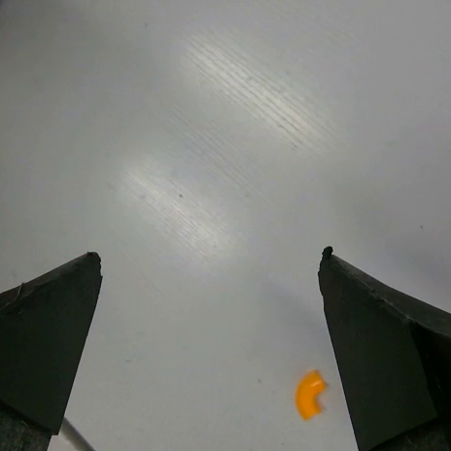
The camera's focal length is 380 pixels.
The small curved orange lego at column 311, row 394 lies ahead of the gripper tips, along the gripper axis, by 1.1 centimeters.
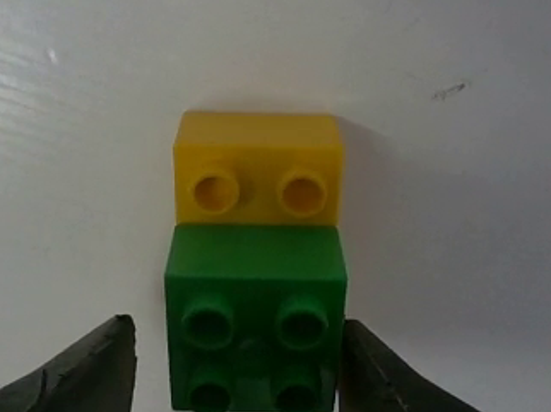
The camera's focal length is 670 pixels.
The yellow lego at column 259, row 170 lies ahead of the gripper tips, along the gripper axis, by 1.0 centimeters.
